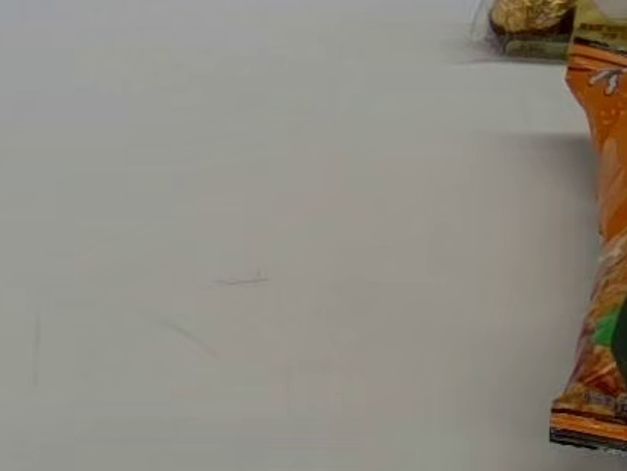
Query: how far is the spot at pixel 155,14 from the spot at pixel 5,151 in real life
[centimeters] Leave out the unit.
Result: 14.7
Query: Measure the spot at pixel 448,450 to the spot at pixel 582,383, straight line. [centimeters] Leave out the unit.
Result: 4.3
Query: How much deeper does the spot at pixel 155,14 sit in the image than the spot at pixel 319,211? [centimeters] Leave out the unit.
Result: 13.9
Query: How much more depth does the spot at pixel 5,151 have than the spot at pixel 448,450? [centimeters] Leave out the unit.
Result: 11.5
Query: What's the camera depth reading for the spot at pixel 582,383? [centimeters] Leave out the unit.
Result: 25.4
